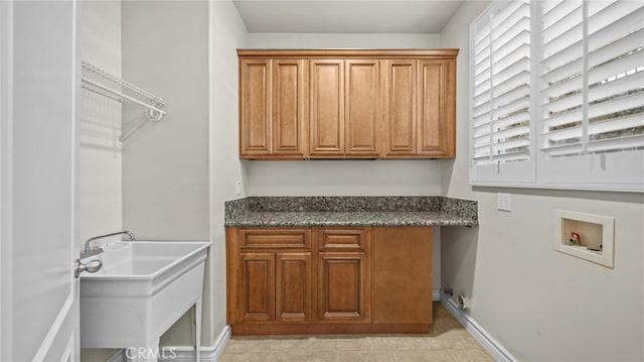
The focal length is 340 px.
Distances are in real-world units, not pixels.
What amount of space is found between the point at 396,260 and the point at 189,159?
1.65 meters

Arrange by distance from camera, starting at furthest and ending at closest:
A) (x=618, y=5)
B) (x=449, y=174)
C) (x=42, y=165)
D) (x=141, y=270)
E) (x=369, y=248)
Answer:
(x=449, y=174) > (x=369, y=248) > (x=141, y=270) > (x=618, y=5) > (x=42, y=165)

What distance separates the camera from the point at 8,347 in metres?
0.55

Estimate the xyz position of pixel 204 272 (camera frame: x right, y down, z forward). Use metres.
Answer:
(-0.76, 0.59, 2.20)

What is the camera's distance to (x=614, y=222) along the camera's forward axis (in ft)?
4.40

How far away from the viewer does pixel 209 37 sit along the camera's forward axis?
218cm

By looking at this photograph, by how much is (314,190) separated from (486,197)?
1535 mm

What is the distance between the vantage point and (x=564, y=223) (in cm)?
163

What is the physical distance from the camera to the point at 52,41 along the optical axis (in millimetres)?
746

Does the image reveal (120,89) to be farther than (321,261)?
No

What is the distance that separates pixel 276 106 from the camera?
9.67ft

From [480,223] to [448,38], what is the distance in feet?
5.64

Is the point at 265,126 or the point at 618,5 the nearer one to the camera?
the point at 618,5

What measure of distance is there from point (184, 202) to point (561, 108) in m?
2.16

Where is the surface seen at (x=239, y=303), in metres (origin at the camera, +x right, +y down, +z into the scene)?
(-0.62, 0.92, 2.56)

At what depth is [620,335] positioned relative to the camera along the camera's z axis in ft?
4.37

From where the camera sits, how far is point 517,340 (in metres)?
2.03

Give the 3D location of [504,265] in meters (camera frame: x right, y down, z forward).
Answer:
(1.17, 0.54, 2.16)

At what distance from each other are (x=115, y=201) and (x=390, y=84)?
229 centimetres

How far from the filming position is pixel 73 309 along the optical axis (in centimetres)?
96

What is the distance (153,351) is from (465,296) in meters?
2.26

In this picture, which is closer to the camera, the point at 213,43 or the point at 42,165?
the point at 42,165

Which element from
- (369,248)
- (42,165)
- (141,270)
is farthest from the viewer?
(369,248)
